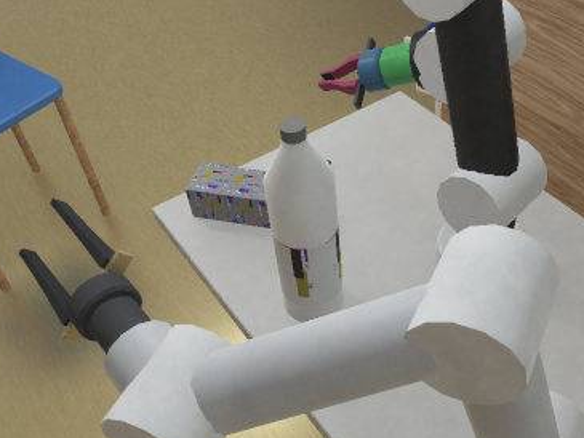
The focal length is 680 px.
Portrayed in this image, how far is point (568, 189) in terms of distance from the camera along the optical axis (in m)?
1.245

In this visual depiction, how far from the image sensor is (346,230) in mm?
1095

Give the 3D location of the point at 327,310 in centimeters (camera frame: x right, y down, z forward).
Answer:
(5.1, 13.2, 95.1)

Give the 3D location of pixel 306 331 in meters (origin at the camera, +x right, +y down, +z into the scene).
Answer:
(0.012, 0.087, 0.510)

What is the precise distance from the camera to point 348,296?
39.17 inches

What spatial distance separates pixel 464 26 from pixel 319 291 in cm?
37.5

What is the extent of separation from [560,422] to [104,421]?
1.279ft

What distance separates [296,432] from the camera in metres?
1.539

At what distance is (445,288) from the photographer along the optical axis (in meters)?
0.471

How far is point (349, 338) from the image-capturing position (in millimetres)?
491

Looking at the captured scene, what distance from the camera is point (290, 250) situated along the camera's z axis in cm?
86.7

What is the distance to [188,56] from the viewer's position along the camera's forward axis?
282.2 cm

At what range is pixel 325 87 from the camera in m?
1.064

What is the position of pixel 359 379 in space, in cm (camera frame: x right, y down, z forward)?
(5.0, 11.9, 48.9)
